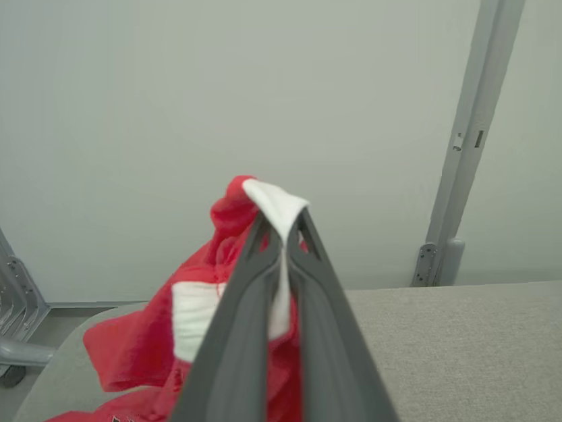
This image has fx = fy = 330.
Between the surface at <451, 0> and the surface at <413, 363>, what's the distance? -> 20.7 inches
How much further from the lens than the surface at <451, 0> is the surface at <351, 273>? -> 12.0 inches
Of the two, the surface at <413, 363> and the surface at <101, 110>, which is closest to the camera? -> The surface at <413, 363>
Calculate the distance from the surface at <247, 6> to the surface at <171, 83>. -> 7.2 inches
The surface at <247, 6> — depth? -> 19.5 inches
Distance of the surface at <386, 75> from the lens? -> 22.0 inches
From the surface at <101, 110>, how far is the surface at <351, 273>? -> 25.1 inches
